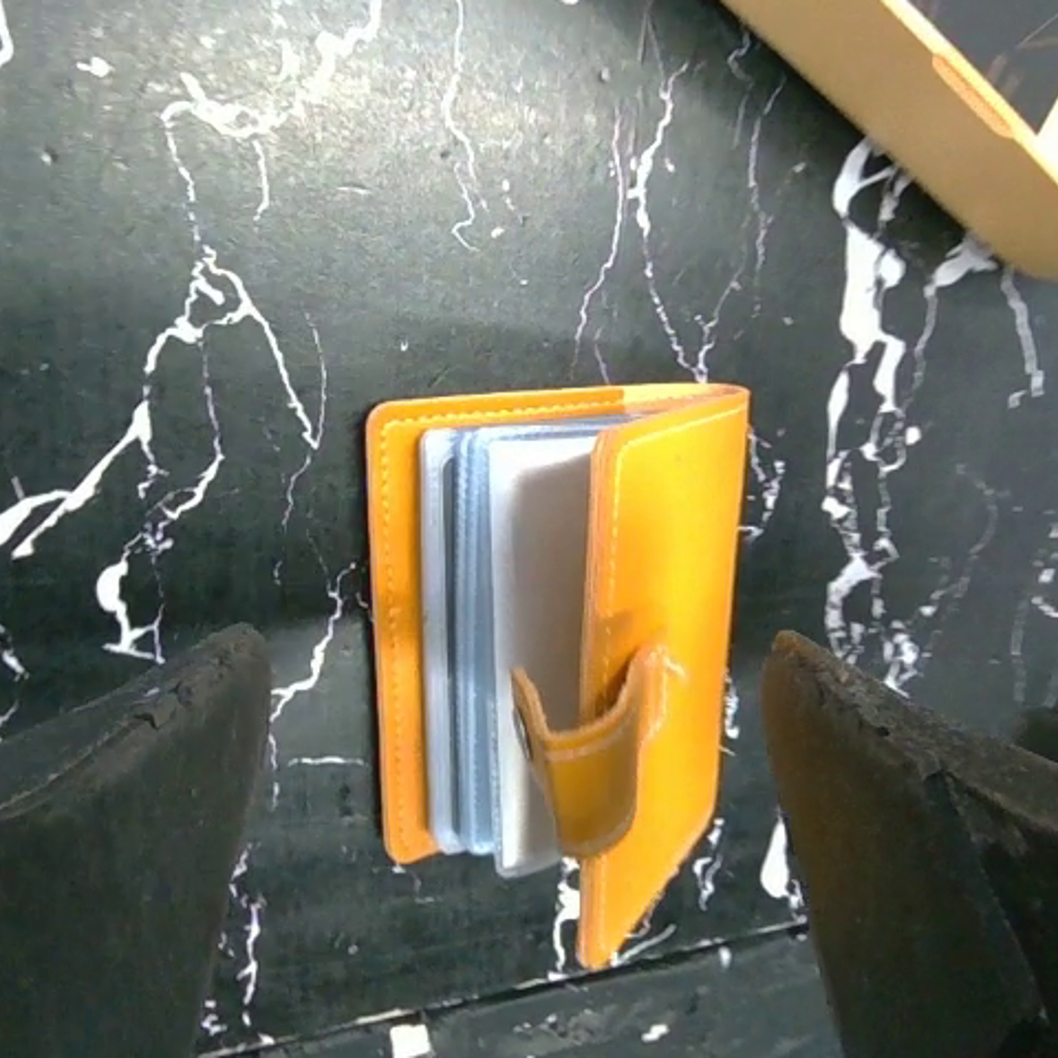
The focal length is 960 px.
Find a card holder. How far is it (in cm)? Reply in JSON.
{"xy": [554, 494], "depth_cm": 18.1}
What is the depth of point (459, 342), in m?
0.195
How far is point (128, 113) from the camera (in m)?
0.163
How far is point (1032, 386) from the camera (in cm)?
25.6
